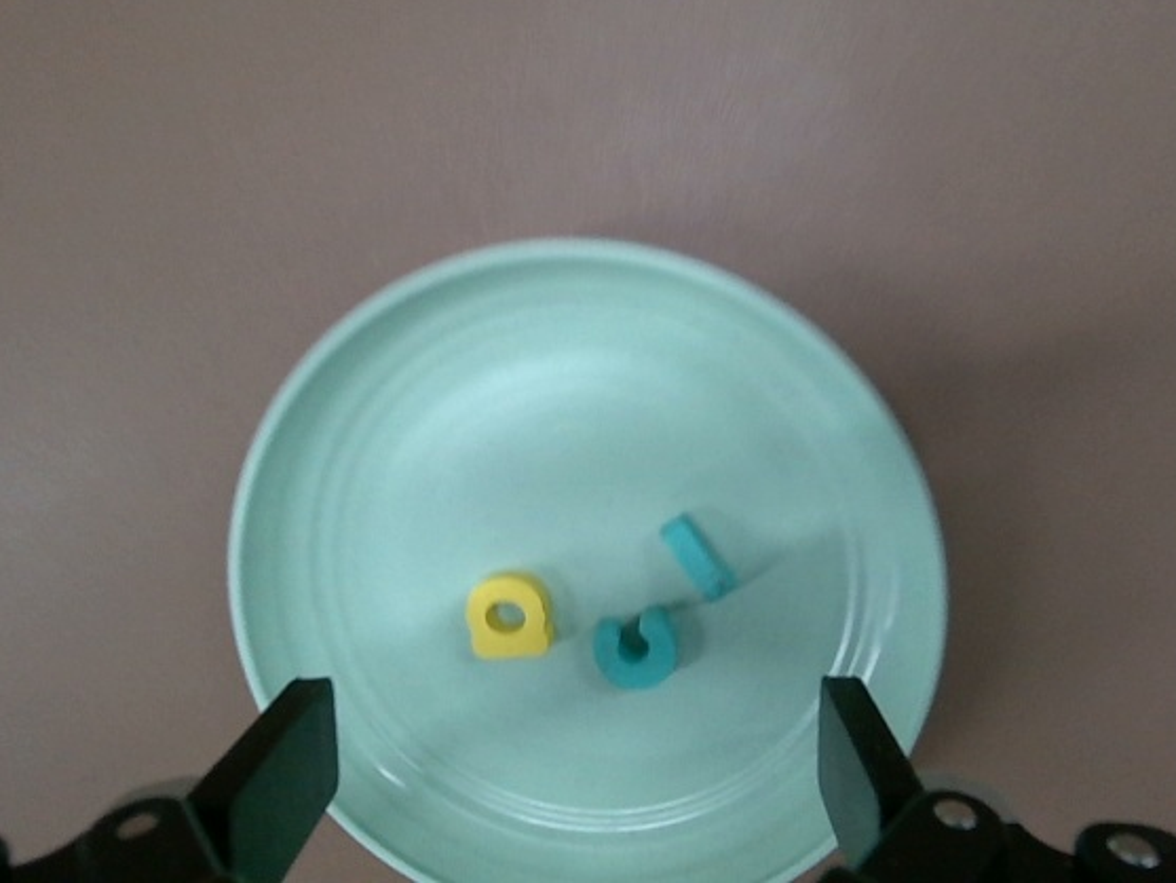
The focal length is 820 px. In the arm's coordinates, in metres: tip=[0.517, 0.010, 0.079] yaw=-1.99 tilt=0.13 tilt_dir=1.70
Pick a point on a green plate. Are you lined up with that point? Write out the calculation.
Green plate: pixel (351, 419)
Where the gripper would land: (627, 552)
Offset right in the image ≈ -0.079 m
Offset up in the image ≈ 0.042 m
Image right, in the arm's axes = (cos(yaw), sin(yaw)) = (cos(-1.99), sin(-1.99)) = (-0.407, -0.913)
Image up, in the arm's axes = (-sin(yaw), cos(yaw)) = (0.913, -0.407)
Move = offset right × image right + offset up × image up = -0.079 × (-0.407, -0.913) + 0.042 × (0.913, -0.407) = (0.070, 0.055) m
Goal = tip + move = (0.517, 0.010) + (0.070, 0.055) = (0.587, 0.065) m
Distance to move = √(0.070² + 0.055²) = 0.089 m
Lined up (within 0.02 m)? 0.089 ≥ 0.02, so no
